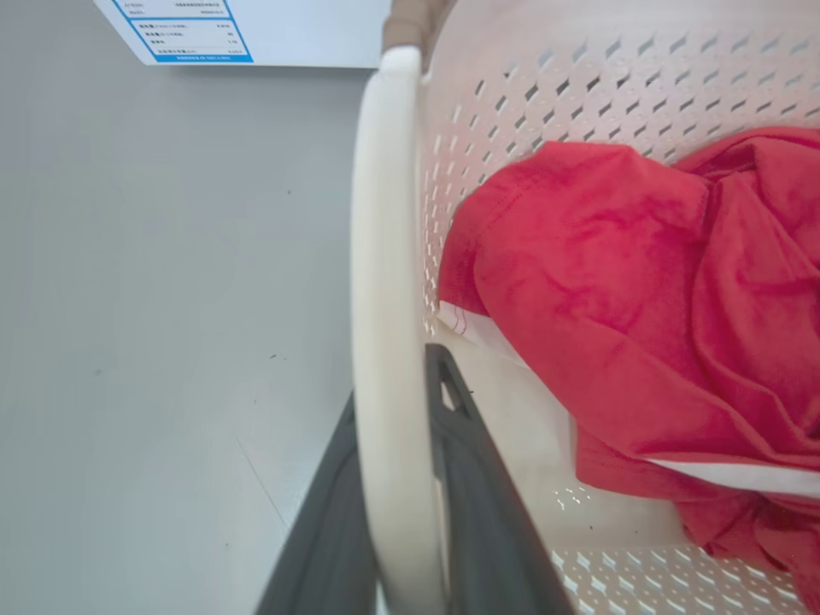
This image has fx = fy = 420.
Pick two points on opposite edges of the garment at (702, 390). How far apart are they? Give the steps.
True size ≈ 16.8 cm
Edges: (702, 150), (702, 545)
Size in the image = 545 - 150 = 395 px
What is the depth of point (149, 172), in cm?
25.9
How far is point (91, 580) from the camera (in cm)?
22.0
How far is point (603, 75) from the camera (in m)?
0.15
